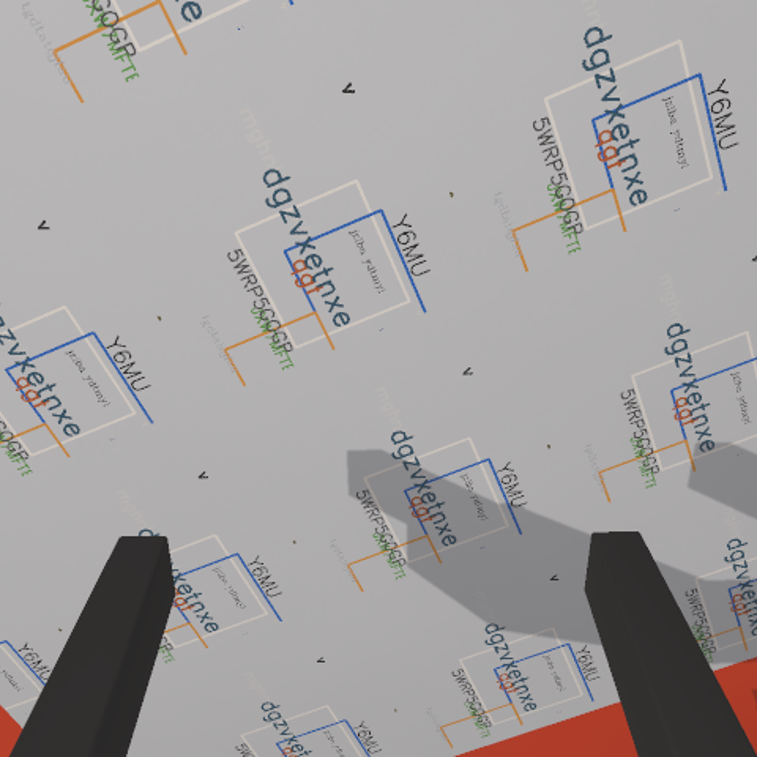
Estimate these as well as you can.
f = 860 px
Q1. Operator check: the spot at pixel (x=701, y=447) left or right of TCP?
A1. right

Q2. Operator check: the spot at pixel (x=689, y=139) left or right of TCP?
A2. right

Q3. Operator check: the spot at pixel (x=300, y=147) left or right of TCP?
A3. left

